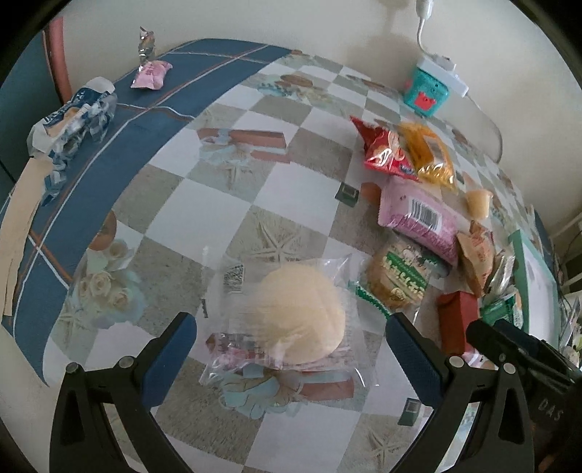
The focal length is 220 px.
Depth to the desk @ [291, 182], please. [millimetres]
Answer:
Roughly 191 mm
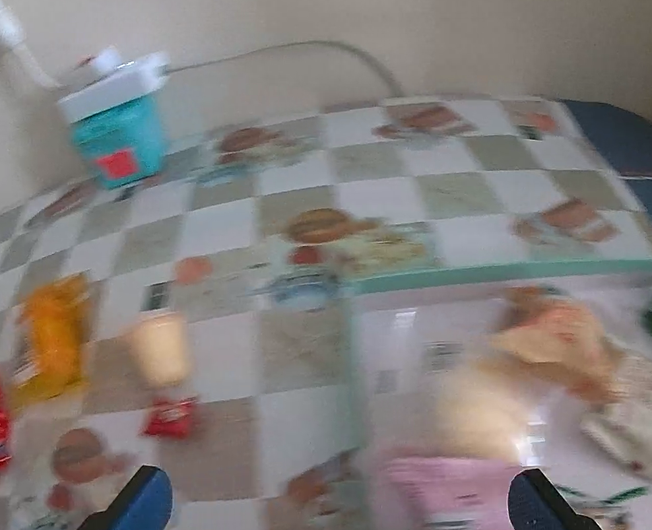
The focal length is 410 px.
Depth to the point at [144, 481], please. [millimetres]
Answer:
Roughly 84 mm
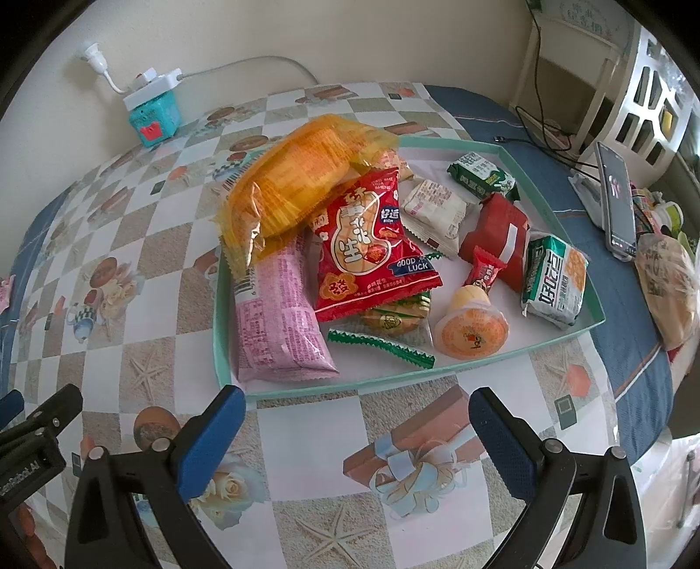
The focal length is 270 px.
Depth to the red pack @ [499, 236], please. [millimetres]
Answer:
Roughly 180 mm
